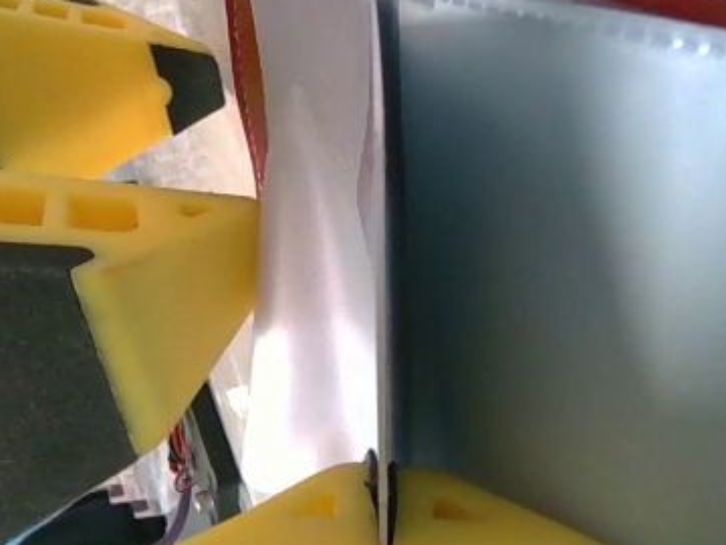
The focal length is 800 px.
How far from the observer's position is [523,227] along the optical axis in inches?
3.12

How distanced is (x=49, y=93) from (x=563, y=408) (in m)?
0.150

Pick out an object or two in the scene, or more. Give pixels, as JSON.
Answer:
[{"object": "thin pale credit card", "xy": [382, 225]}]

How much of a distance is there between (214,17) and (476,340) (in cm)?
13.7

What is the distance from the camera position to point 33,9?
0.179 meters

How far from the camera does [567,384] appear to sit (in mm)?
78

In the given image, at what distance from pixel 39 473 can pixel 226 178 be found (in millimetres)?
122

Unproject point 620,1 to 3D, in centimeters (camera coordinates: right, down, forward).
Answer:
(2.1, -2.2, 6.3)

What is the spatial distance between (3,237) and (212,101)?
10.1 cm

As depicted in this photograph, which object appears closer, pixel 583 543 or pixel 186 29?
pixel 583 543

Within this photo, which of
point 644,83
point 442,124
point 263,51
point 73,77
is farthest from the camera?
point 73,77

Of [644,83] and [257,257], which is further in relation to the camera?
[257,257]

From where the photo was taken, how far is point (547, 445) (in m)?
0.083

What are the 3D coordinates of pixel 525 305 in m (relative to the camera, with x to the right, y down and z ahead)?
(0.017, 0.003, 0.082)

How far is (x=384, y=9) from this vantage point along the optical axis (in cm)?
9.2

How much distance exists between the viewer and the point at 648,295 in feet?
0.219

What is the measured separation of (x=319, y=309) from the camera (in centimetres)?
13.2

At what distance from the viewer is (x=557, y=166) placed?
0.073m
